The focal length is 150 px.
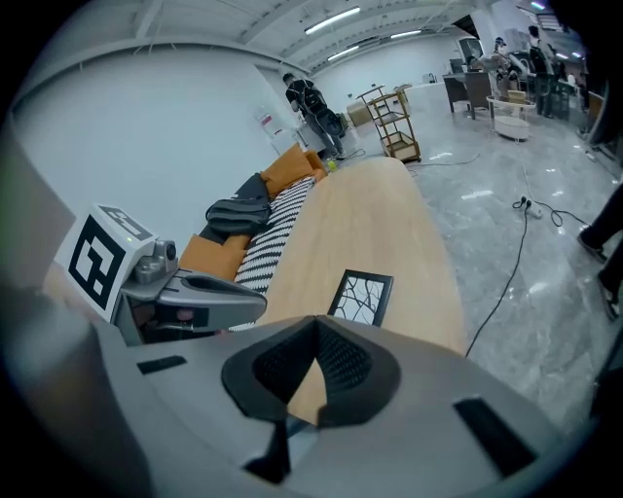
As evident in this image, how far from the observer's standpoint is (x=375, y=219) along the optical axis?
1.318 ft

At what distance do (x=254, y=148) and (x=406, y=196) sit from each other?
1.748 meters

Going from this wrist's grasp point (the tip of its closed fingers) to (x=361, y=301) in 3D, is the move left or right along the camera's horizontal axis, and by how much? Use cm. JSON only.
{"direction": "right", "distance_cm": 10.2}

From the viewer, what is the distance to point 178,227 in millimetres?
794

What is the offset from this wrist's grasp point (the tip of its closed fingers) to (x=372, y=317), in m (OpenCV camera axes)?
(0.114, 0.081, 0.140)

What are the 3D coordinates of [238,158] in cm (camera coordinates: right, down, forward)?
(-77.2, -89.8, 127.1)

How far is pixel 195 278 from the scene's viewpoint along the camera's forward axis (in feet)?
0.466

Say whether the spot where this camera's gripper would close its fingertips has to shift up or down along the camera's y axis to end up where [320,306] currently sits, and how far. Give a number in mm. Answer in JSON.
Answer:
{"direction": "down", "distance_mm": 89}

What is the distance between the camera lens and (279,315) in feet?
1.200

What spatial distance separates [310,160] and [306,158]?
3.9cm

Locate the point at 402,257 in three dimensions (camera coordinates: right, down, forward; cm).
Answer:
(19.2, 2.5, 29.1)

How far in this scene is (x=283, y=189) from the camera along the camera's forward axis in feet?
4.185

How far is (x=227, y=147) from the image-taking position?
1.162 metres

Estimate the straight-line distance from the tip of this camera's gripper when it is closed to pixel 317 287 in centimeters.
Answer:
26.2

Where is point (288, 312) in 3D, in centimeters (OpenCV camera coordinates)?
(-6.7, 17.4, 35.8)

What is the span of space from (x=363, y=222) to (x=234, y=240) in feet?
2.696

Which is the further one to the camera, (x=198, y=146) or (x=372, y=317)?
(x=198, y=146)

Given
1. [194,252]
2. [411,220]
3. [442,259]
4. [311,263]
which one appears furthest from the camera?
[194,252]

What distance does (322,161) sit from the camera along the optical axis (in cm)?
229.7

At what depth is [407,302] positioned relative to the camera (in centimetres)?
23.3

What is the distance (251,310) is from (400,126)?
3.166 m

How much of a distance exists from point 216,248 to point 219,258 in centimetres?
7.0

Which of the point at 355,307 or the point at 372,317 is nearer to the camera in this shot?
the point at 372,317

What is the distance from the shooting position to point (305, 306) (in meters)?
0.344

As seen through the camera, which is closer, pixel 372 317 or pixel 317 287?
pixel 372 317

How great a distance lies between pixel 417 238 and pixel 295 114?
342.0cm

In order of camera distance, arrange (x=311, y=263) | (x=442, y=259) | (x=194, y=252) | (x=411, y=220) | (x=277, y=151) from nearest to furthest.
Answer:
1. (x=442, y=259)
2. (x=411, y=220)
3. (x=311, y=263)
4. (x=194, y=252)
5. (x=277, y=151)
